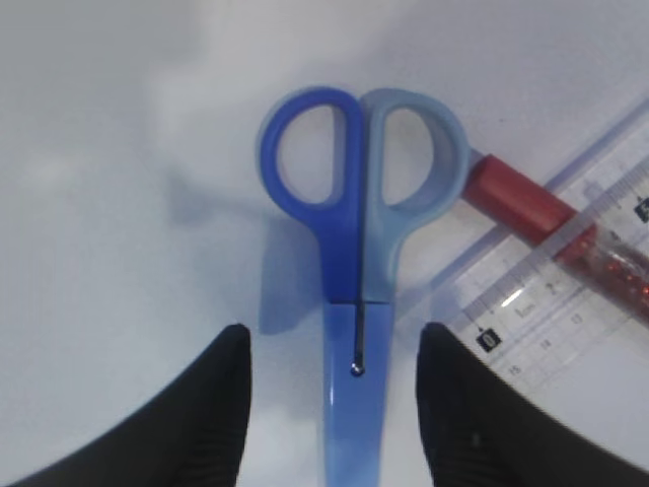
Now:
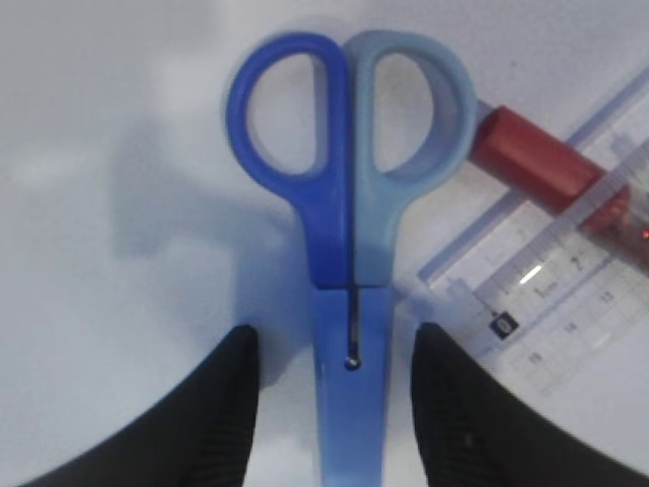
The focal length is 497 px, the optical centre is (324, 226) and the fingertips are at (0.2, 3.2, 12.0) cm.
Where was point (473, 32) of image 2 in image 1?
[469, 94]
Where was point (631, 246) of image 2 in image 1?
[597, 276]
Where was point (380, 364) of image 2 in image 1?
[382, 372]
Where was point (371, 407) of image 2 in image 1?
[373, 410]
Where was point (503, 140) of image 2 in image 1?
[491, 182]
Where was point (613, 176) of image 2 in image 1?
[582, 216]
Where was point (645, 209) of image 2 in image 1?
[609, 245]
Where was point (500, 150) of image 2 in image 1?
[488, 190]
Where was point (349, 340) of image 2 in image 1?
[355, 349]
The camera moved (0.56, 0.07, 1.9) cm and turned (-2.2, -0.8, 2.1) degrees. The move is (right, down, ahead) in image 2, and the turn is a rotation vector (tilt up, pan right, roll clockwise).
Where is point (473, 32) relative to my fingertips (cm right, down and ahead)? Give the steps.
Match in image 1: (469, 94)
Lens distortion: small
Corrected for the turn = (469, 94) rotated by (2.2, 0.8, -2.1) degrees = (473, 67)
Parallax in y = 67 - 32 = 35 px
Pixels from centre = 67 - 226 = -159 px
Depth = (focal length × move down - pixels from centre × move ahead) / parallax = (497 × 0.07 - (-159) × 1.9) / 35 = (34.79 - (-302.1)) / 35 = 336.89 / 35 = 9.6 cm
Right of the camera = (x - centre x) × depth / focal length = (473 - 324) × 9.6 / 497 = 2.9 cm
Down from the camera = (y - centre y) × depth / focal length = (32 - 226) × 9.6 / 497 = -3.7 cm
Offset = (right, down, depth) - fingertips = (2.9, -3.7, 9.6) - (0.2, 3.2, 12.0) = (2.7, -6.9, -2.4) cm
Between the fingers? no
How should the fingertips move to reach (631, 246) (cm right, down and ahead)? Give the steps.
Match in image 1: (597, 276)
Lens distortion: small
Corrected for the turn = (597, 276) rotated by (2.2, 0.8, -2.1) degrees = (607, 247)
Parallax in x = 607 - 631 = -24 px
Pixels from centre = 607 - 324 = 283 px
Depth = (focal length × move right - pixels from centre × move ahead) / parallax = (497 × 0.56 - 283 × 1.9) / (-24) = (278.32 - 537.7) / (-24) = -259.38 / (-24) = 10.8 cm
Right of the camera = (x - centre x) × depth / focal length = (631 - 324) × 10.8 / 497 = 6.7 cm
Down from the camera = (y - centre y) × depth / focal length = (246 - 226) × 10.8 / 497 = 0.4 cm
Offset = (right, down, depth) - fingertips = (6.7, 0.4, 10.8) - (0.2, 3.2, 12.0) = (6.5, -2.8, -1.2) cm
Between the fingers? no
